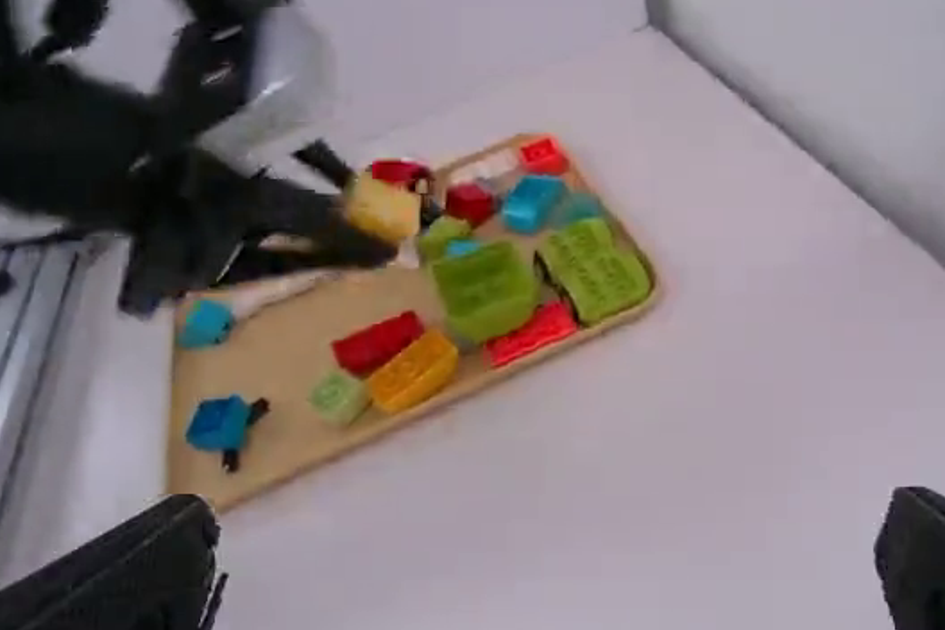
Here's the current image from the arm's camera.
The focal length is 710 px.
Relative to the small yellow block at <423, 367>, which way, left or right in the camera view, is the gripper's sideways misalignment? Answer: right
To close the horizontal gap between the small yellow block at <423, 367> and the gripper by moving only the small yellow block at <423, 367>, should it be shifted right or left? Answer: right
